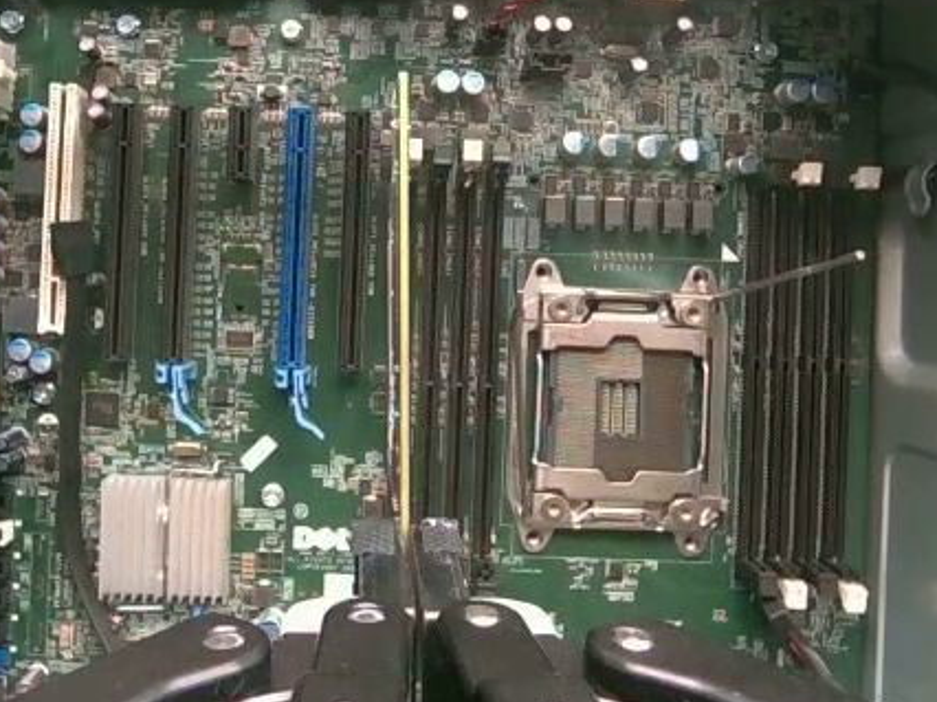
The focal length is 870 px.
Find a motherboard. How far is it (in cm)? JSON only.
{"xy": [425, 247], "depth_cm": 30.5}
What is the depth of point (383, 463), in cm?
30.6
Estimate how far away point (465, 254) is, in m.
0.305
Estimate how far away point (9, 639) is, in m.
0.304
